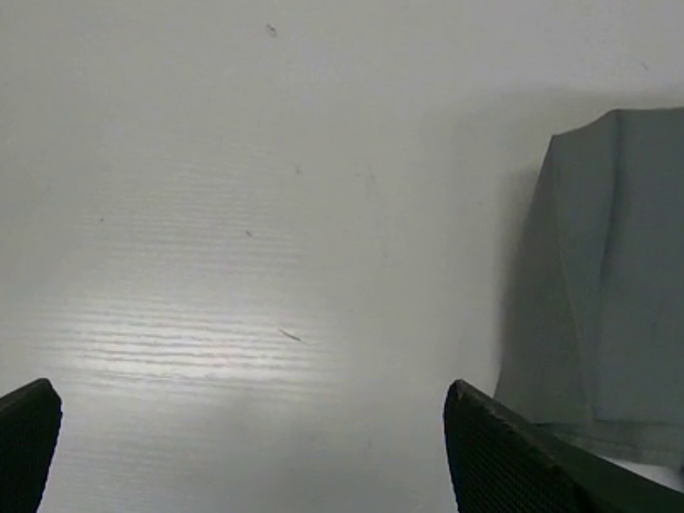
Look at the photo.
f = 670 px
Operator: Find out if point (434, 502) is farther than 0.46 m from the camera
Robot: nope
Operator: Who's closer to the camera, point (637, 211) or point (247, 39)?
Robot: point (637, 211)
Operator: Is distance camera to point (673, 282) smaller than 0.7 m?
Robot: yep
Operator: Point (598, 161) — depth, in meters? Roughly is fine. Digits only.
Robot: 0.32
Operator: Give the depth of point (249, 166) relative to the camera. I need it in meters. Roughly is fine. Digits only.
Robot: 0.36
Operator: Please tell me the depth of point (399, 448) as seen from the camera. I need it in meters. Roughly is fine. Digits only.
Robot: 0.34
